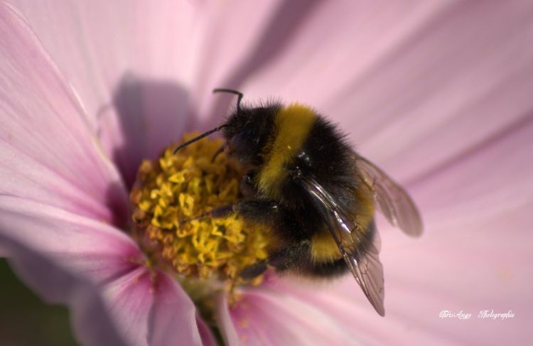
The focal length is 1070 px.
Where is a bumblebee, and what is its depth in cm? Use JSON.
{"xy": [311, 193], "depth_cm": 6.7}
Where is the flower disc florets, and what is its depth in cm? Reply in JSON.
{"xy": [184, 208], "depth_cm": 7.5}
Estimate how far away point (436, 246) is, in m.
0.087
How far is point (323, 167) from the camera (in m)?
0.069
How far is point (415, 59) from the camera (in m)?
0.087
